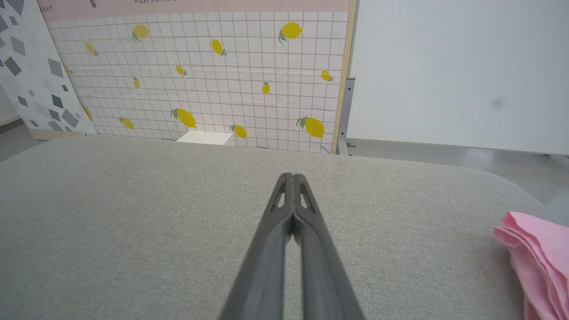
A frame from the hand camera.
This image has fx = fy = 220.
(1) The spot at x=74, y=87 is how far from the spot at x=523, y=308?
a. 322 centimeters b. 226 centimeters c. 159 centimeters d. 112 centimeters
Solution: c
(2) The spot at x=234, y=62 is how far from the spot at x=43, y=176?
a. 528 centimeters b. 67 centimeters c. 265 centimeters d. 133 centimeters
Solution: b
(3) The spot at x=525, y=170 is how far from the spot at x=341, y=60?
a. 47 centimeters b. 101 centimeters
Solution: b
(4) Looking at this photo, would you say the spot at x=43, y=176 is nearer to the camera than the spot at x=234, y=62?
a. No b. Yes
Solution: b
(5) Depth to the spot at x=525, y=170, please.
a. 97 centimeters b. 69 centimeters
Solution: a
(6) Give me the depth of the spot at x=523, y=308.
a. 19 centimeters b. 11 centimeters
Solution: a
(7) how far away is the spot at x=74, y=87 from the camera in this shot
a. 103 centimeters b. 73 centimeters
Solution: a
